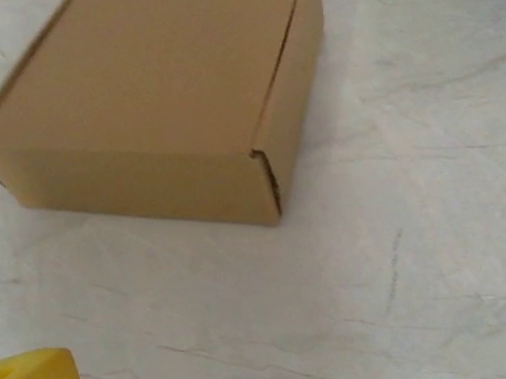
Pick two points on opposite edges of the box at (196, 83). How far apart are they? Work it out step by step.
Actual span ≈ 16.0 cm
Edge pixels: (14, 70), (310, 92)
Span in the image = √((310 - 14)² + (92 - 70)²) = 297 px
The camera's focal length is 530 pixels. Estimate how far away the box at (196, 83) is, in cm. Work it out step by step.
Depth = focal length × actual span / span in the image = 530 × 16.0 / 297 = 28.6 cm
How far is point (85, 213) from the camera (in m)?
0.28
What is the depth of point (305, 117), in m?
0.30
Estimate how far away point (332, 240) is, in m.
0.25
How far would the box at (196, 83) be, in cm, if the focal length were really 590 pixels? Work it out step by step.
Depth = focal length × actual span / span in the image = 590 × 16.0 / 297 = 31.8 cm
